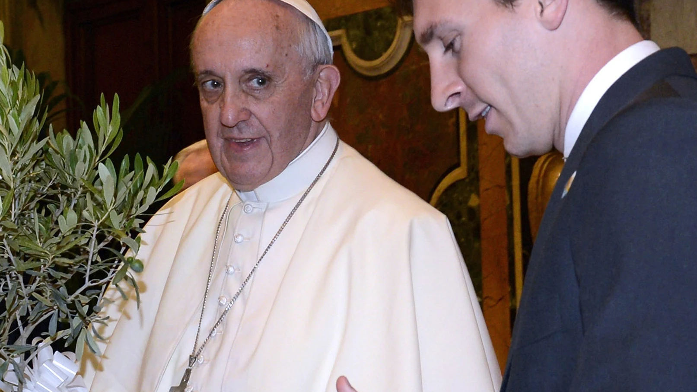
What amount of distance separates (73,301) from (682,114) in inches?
38.2

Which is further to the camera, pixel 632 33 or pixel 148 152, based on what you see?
pixel 148 152

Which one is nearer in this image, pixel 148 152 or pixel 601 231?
pixel 601 231

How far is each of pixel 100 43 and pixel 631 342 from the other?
7.02 m

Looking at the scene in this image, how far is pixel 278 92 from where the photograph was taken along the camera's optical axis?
2.34 meters

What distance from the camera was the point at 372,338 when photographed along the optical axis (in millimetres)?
2140

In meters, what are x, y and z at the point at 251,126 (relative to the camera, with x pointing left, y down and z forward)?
(0.19, -0.14, 2.34)

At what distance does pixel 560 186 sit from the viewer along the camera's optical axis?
1436 mm

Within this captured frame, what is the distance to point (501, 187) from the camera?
5.10 metres

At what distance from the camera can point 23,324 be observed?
1.78m

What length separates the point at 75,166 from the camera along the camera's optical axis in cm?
169

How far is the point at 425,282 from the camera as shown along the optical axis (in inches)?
87.1

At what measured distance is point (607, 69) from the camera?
1445 millimetres

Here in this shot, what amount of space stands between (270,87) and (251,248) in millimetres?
360

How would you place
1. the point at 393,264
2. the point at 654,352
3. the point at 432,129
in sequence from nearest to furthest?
the point at 654,352, the point at 393,264, the point at 432,129

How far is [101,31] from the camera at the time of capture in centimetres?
778

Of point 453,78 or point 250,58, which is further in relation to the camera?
point 250,58

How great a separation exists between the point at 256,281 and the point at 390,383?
1.40 feet

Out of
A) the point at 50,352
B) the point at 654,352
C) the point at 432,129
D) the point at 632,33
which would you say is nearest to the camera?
the point at 654,352

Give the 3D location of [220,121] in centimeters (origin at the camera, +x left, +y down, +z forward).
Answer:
(26, -15, 232)

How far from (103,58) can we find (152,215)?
20.1 feet

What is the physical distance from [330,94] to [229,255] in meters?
0.40

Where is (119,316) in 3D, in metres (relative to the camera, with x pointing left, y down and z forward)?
(0.51, 0.27, 2.57)
